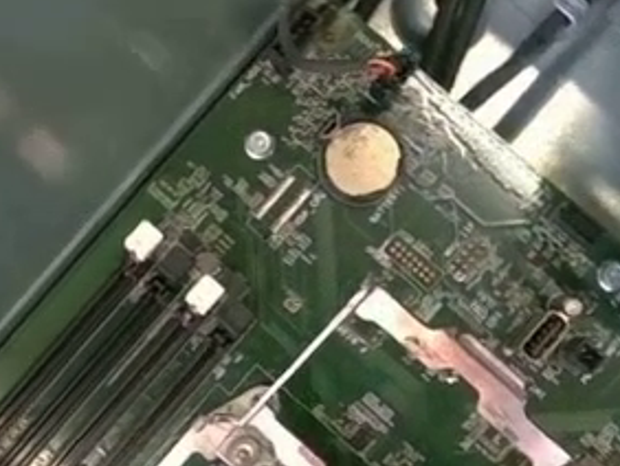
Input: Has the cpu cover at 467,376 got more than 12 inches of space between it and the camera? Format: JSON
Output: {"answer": false}
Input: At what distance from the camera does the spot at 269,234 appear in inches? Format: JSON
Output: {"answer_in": 9.3}
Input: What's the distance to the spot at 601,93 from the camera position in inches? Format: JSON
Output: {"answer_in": 10.2}
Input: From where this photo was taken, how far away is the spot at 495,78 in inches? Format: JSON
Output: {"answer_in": 10.0}
